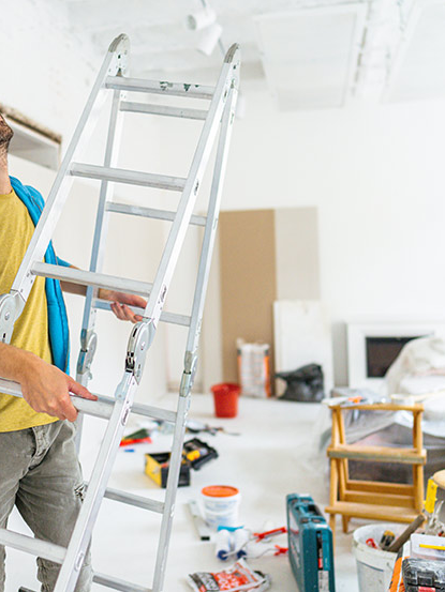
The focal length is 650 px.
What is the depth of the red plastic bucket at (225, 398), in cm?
594.5
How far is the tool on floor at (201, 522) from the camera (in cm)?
331.4
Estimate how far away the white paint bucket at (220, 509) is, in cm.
320.6
